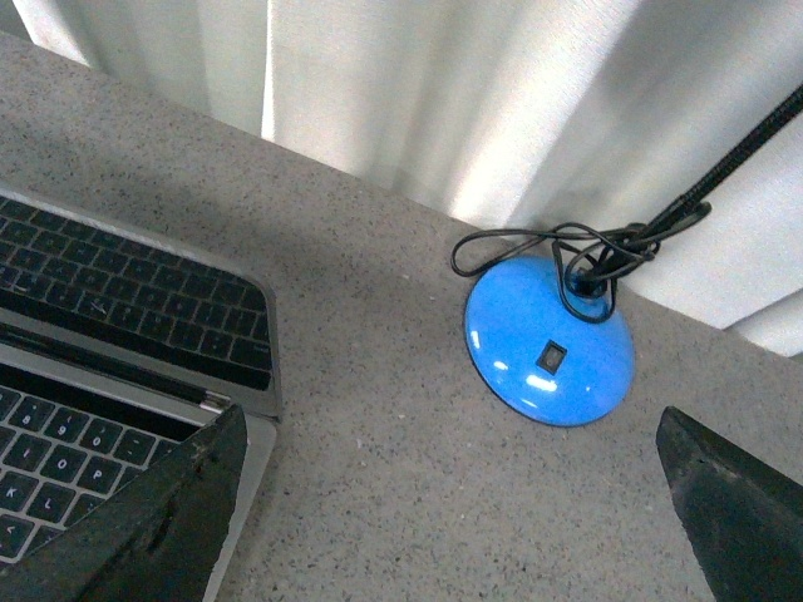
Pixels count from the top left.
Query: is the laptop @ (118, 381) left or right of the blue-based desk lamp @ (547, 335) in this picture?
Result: Left
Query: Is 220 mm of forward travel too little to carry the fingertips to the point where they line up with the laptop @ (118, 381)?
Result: No
